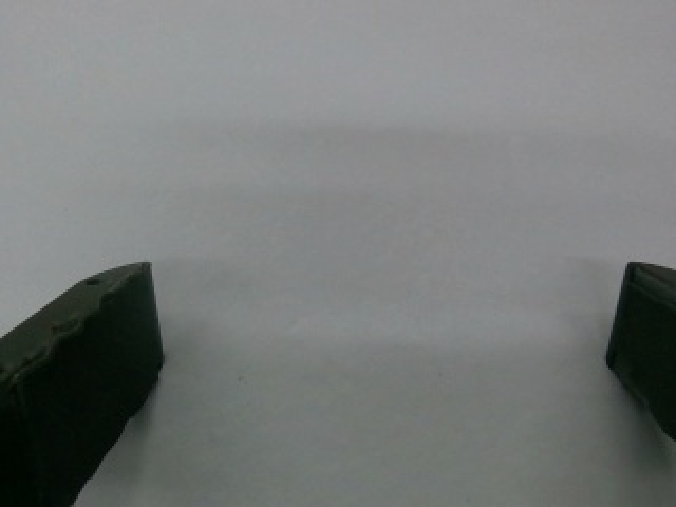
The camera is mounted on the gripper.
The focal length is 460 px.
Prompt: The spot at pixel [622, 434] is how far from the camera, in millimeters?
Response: 83mm

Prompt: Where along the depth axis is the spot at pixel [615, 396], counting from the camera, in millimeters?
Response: 85mm

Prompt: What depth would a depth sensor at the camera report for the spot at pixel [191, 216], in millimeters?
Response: 103mm

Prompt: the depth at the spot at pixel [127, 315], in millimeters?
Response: 78mm

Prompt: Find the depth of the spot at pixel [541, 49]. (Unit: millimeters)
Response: 133mm

